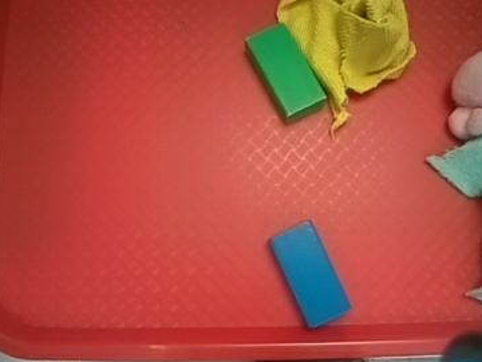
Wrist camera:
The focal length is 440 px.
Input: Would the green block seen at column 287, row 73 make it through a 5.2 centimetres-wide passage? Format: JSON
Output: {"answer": true}
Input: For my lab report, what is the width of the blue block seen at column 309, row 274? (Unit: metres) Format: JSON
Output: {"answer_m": 0.03}
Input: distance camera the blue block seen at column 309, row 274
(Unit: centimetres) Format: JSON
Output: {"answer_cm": 28}
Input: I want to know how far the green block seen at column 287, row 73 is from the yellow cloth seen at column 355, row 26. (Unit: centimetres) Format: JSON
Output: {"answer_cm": 5}
